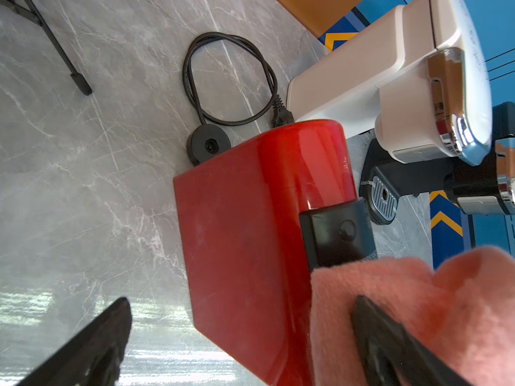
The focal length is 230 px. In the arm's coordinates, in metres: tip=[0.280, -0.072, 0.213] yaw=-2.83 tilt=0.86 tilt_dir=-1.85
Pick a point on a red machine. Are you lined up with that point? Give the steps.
Red machine: at (242, 233)
Spot straight below the gripper: (149, 261)
Offset right in the picture ≈ 0.045 m
Offset up in the picture ≈ 0.029 m
Picture right, in the arm's axes = (cos(yaw), sin(yaw)) = (cos(-2.83), sin(-2.83)) = (-0.952, -0.307)
Picture up, in the arm's axes = (-sin(yaw), cos(yaw)) = (0.307, -0.952)
Move = offset right × picture right + offset up × picture up = 0.045 × (-0.952, -0.307) + 0.029 × (0.307, -0.952) = (-0.034, -0.041) m
New position = tip + move = (0.280, -0.072) + (-0.034, -0.041) = (0.246, -0.113) m
Distance to move = √((-0.034)² + (-0.041)²) = 0.053 m
Lined up (within 0.02 m)? 0.053 ≥ 0.02, so no
